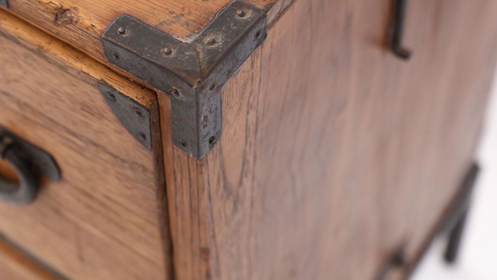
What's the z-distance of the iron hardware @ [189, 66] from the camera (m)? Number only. 0.377
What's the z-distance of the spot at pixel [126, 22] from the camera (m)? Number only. 0.393
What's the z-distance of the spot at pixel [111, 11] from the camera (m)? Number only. 0.399
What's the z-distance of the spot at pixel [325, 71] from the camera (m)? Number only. 0.481
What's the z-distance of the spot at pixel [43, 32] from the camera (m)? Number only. 0.425
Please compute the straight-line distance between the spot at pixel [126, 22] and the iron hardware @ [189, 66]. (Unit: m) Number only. 0.032
